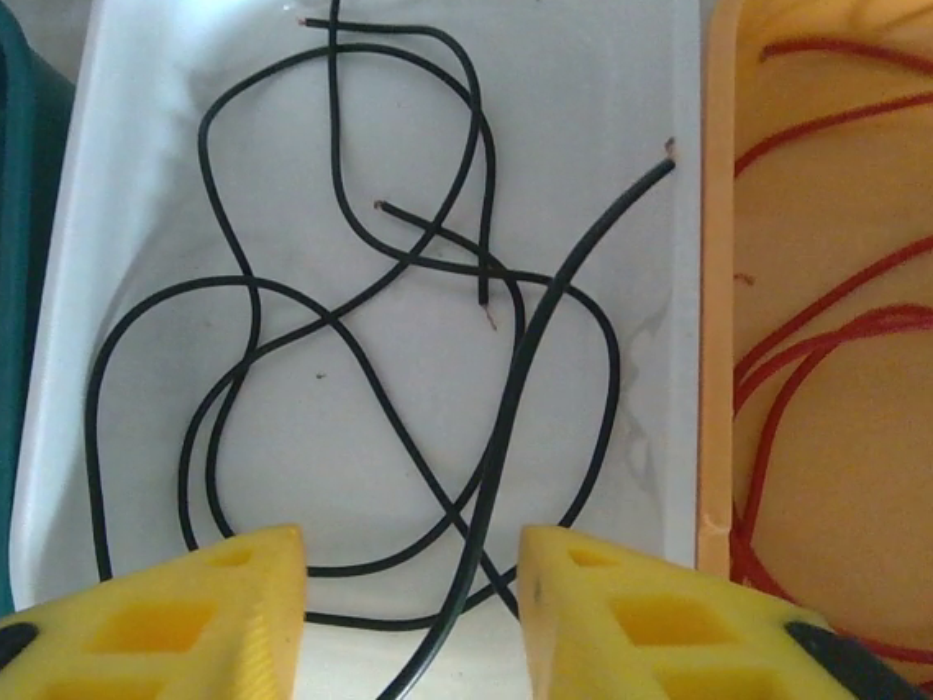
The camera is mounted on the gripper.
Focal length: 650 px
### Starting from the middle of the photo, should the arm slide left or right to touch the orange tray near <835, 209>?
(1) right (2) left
(1)

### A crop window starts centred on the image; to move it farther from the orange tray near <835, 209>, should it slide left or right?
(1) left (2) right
(1)

